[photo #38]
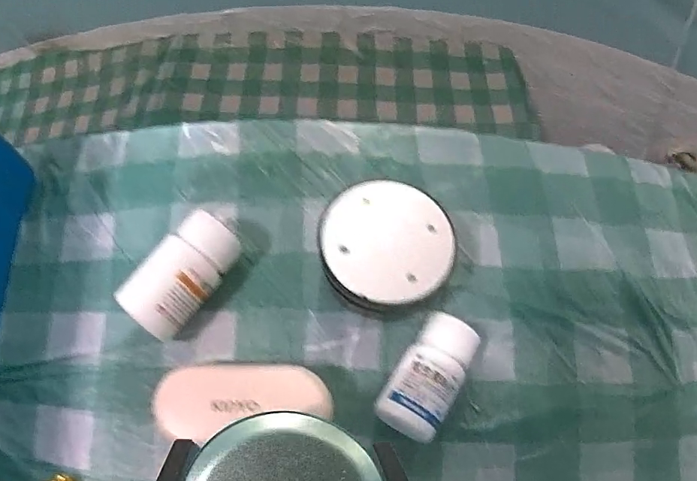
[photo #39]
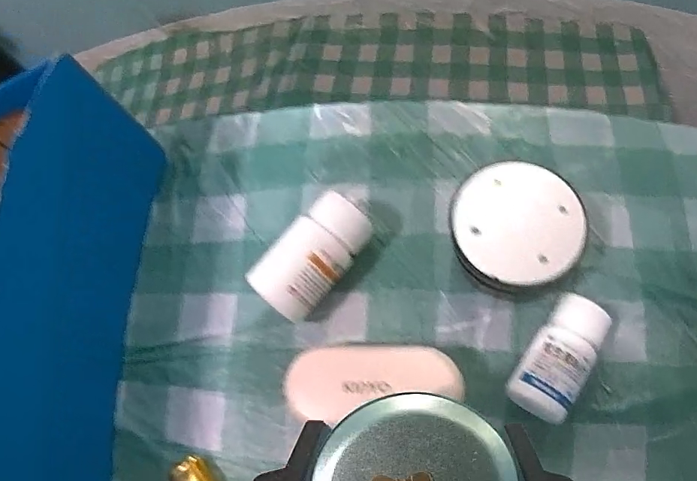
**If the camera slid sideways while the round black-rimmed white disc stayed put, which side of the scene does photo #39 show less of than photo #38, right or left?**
right

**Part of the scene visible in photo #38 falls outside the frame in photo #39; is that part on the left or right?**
right

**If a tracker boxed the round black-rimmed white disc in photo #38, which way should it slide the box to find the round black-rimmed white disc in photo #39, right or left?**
right

